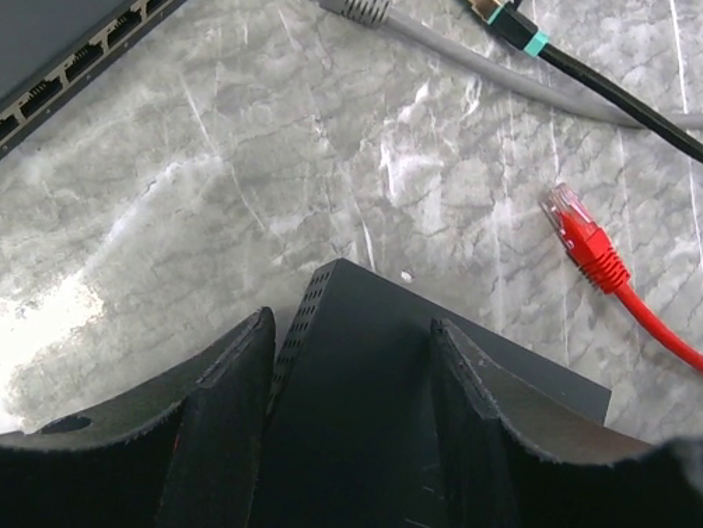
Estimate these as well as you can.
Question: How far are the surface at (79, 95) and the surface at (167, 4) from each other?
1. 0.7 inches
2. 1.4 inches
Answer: 2

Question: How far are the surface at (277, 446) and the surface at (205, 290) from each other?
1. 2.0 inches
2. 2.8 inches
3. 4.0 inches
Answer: 1

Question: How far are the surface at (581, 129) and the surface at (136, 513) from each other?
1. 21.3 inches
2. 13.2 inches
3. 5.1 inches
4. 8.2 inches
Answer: 4

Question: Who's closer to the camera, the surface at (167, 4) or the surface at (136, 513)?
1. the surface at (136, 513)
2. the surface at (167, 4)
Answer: 1

